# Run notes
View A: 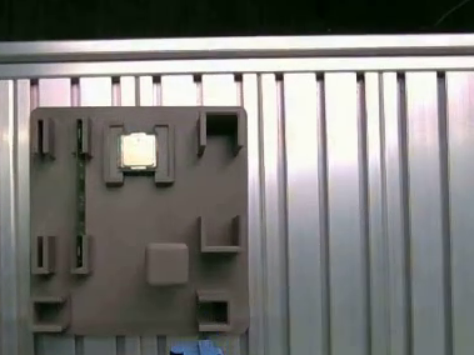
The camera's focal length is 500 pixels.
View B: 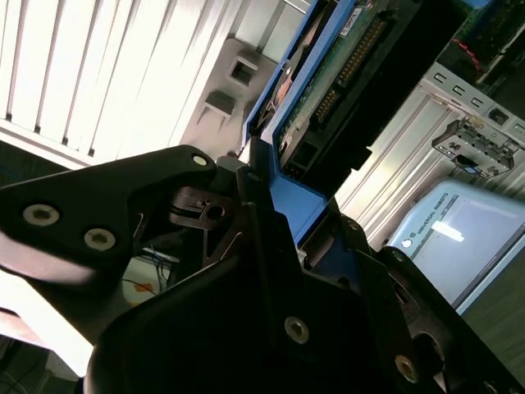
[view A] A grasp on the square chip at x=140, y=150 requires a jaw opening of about 0.03 m.
